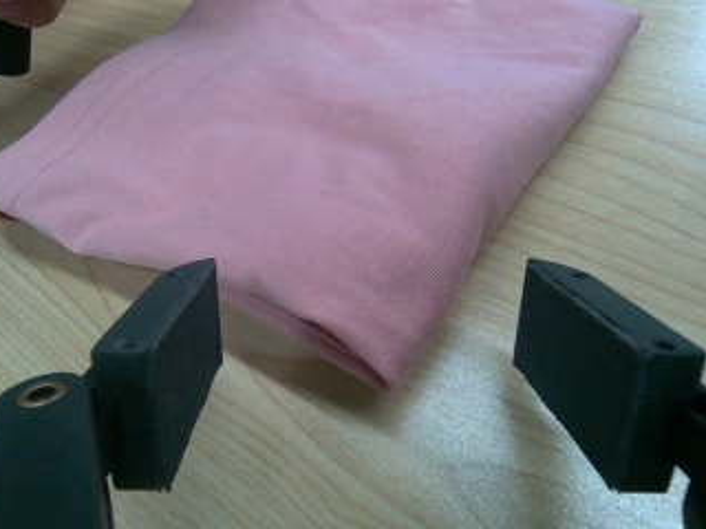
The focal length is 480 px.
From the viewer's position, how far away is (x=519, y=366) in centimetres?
11.0

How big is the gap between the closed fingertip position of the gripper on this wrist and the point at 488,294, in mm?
38

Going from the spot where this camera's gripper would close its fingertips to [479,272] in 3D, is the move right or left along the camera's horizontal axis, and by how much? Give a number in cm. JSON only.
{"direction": "right", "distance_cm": 3.2}

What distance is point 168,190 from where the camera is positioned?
13.9 cm

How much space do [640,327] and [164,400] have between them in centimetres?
6.9

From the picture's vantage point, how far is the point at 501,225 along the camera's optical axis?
142 millimetres

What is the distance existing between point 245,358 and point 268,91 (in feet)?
0.281

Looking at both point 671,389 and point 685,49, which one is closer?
point 671,389

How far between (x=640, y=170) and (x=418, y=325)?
90 mm

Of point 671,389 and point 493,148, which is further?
point 493,148

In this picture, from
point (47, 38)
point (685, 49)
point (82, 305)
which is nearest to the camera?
point (82, 305)

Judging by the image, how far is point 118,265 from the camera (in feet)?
0.494

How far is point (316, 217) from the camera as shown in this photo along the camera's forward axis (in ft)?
0.387

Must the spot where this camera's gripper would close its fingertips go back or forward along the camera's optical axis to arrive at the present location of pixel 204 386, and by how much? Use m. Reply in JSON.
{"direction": "back", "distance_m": 0.026}

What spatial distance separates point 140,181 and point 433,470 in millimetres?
115

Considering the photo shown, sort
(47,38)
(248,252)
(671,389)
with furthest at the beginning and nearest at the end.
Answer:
(47,38) > (248,252) > (671,389)

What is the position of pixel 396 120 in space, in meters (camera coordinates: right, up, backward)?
(0.012, 0.040, -0.133)

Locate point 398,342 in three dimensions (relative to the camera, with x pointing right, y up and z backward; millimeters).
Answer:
(10, -17, -106)

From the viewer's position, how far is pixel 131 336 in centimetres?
6.7

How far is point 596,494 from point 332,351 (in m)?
0.064

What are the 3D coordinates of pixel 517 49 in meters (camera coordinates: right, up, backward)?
(0.054, 0.071, -0.161)

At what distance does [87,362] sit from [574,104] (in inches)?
6.43

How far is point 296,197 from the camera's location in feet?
0.404

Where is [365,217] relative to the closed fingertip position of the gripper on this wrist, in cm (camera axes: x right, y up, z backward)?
(0.0, 1.8, -0.4)

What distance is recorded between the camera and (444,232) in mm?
116

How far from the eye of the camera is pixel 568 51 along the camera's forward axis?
15.8 cm

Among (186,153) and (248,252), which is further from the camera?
(186,153)
